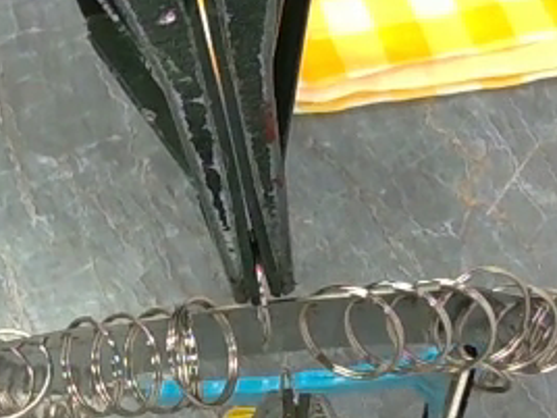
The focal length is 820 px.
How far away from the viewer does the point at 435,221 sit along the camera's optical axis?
0.428 metres

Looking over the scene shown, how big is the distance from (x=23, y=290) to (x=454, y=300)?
0.876 feet

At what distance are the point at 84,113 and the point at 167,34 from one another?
1.000 ft

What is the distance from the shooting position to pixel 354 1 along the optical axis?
0.475m

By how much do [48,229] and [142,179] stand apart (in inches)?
2.07

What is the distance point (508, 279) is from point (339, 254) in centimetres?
8.8

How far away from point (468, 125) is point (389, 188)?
62 mm

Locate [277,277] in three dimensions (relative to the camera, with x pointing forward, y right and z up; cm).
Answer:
(15.5, 0.0, -1.3)

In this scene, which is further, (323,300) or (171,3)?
(323,300)

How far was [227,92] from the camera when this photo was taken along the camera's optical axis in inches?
5.64

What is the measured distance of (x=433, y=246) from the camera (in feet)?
1.385

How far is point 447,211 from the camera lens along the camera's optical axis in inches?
16.99

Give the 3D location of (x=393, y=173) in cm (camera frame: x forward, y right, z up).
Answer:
(43.7, 6.2, 1.8)

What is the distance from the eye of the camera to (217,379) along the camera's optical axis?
168 millimetres

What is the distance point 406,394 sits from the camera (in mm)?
387

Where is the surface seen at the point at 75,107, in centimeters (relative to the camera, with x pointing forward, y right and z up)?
(43.3, -10.4, 5.1)

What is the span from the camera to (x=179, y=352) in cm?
16.9

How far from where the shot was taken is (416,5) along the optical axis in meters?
0.479

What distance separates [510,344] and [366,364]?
0.032m
